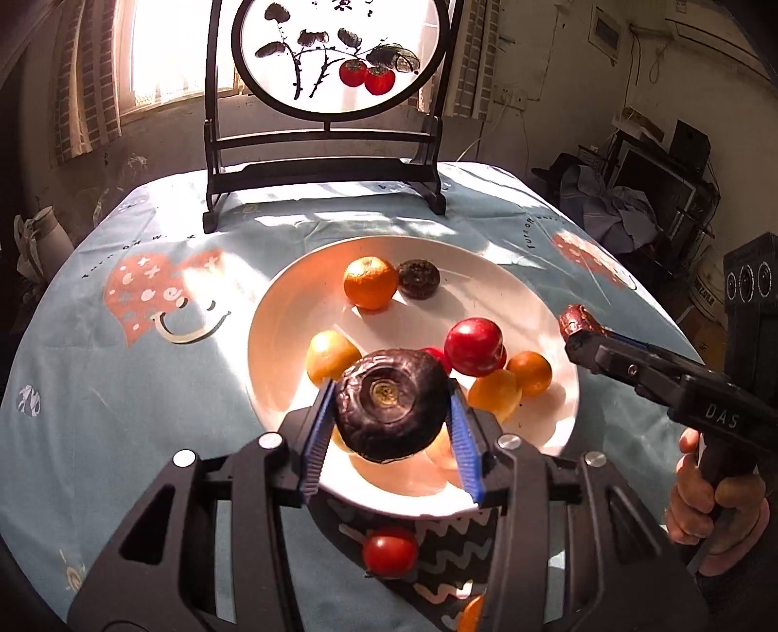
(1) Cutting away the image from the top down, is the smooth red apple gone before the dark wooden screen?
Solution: no
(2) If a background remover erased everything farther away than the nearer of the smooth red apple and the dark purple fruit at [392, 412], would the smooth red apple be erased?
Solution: yes
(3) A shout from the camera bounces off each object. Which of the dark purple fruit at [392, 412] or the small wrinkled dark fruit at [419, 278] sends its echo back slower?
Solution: the small wrinkled dark fruit
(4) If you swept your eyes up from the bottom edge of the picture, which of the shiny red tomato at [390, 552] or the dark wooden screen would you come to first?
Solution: the shiny red tomato
